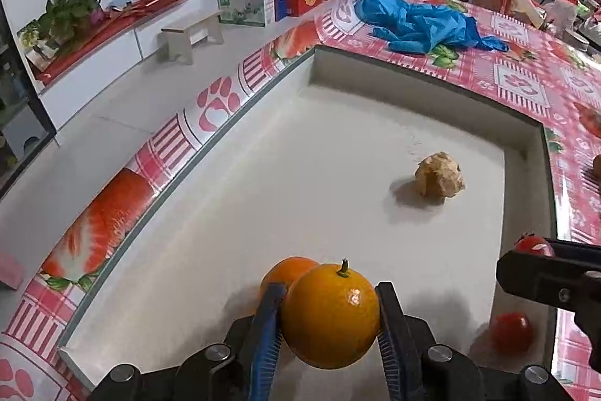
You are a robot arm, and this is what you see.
If depth is the z coordinate along the optical axis, pointing away from the lens, is the depth of the small orange at <331, 308> higher than that of the cherry tomato at <512, 331>? Return JSON.
=> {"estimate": "no"}
Which sits closer to the frame's right border: the small orange at <331, 308> or the cherry tomato at <512, 331>? Return JSON.
=> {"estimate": "the cherry tomato"}
Poking the cherry tomato at <512, 331> so it drifts toward the small orange at <331, 308>: right or left side, as the camera sees it? Return JSON.
=> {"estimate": "right"}
Towing the small orange at <331, 308> and the cherry tomato at <512, 331> away from the lens together, is the cherry tomato at <512, 331> the trailing one? Return JSON.
=> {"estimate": "no"}
